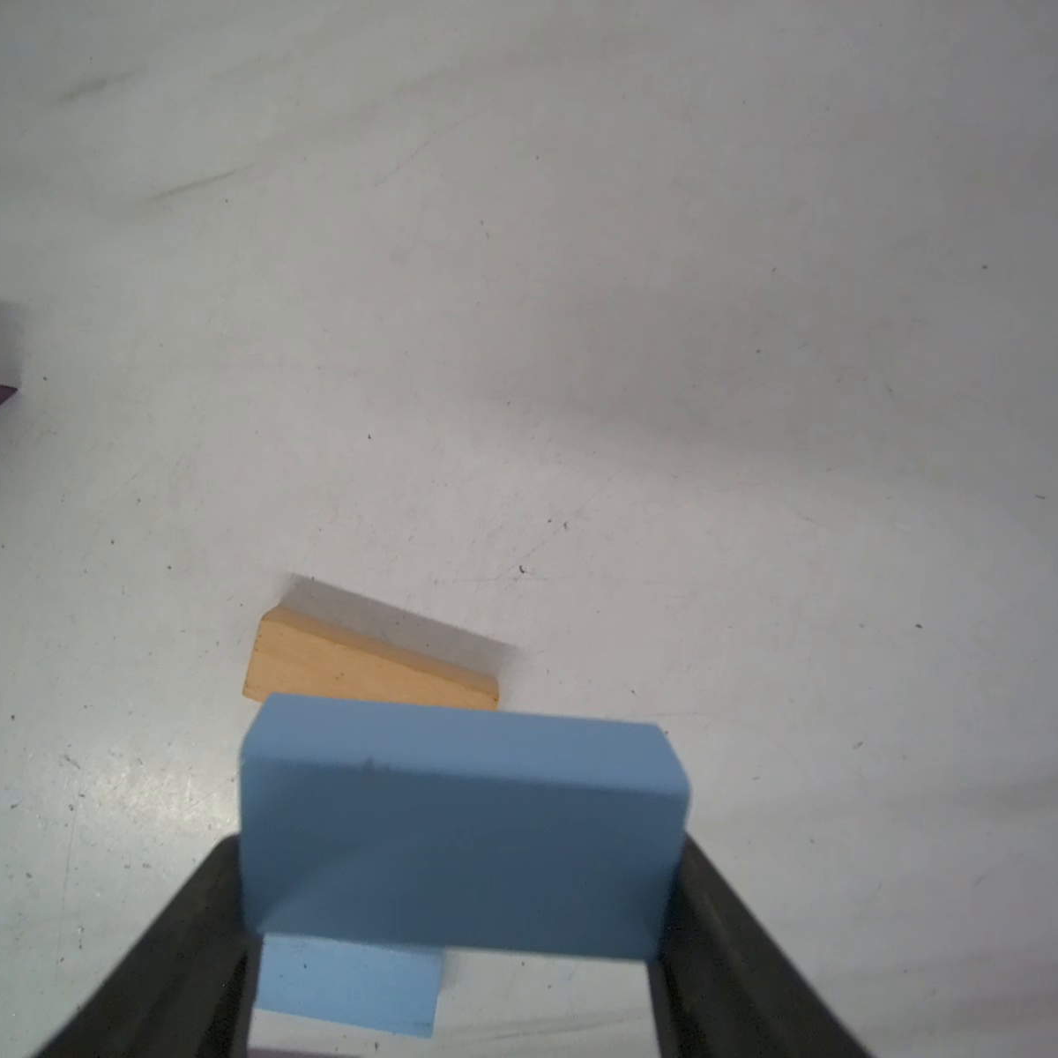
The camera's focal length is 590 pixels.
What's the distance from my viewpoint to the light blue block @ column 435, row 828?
about 8 cm
